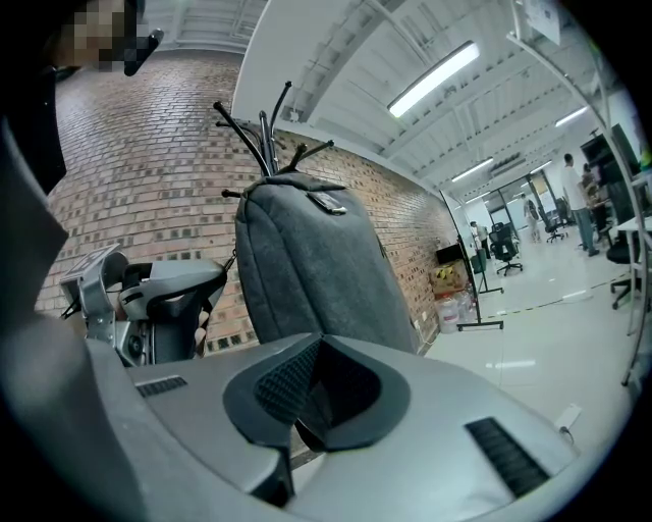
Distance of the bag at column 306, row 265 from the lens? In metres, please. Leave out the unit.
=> 0.155
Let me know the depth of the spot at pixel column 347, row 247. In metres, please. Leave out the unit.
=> 0.189
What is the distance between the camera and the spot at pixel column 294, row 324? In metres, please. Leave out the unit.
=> 0.139
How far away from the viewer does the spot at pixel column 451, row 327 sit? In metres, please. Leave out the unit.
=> 1.435
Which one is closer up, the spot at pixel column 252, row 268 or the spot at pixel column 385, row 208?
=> spot at pixel column 252, row 268
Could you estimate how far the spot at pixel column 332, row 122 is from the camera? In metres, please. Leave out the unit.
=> 1.424
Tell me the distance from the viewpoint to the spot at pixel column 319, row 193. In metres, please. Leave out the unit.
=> 0.257
